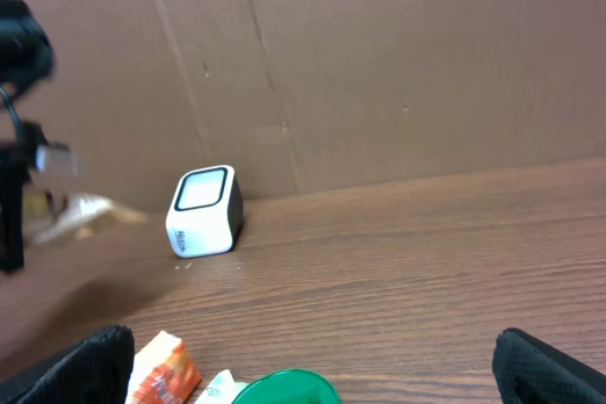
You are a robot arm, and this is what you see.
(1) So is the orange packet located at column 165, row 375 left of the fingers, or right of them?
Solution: Easy: left.
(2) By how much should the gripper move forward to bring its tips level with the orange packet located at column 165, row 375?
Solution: Estimated 0.137 meters.
